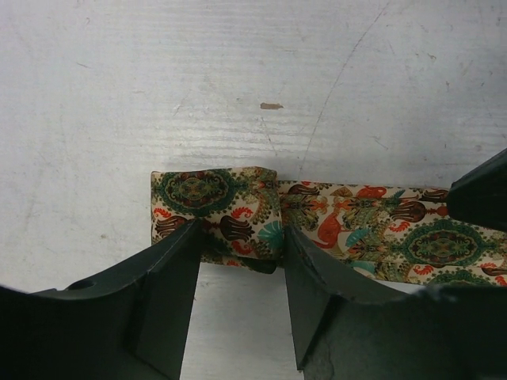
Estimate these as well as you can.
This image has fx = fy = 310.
Holding the camera still, in which sideways direction must the fabric at pixel [394, 233] be moved to be centred in the image?
Left
In the frame, is the small brown fleck at pixel [264, 106] to the right or to the left of the fabric at pixel [394, 233]?
Left
Relative to where the small brown fleck at pixel [264, 106] is in the frame, is the fabric at pixel [394, 233] up or down?
Down
would the gripper's fingertips end up beyond the small brown fleck at pixel [264, 106] after going 0.041 metres forward?
No
